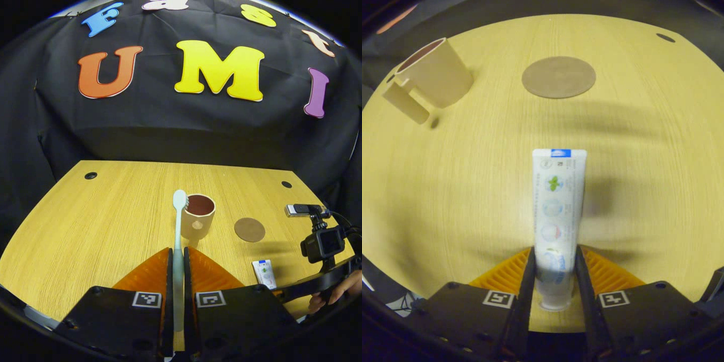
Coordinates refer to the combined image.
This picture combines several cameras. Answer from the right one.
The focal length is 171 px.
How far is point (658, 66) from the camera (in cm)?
18.9
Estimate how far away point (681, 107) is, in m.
0.167
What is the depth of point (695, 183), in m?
0.143
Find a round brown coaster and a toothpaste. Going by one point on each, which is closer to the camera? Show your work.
Round brown coaster: pixel (558, 77), depth ~ 18.1 cm
Toothpaste: pixel (556, 213), depth ~ 10.8 cm
Compare the depths: 10.8 < 18.1
Answer: toothpaste
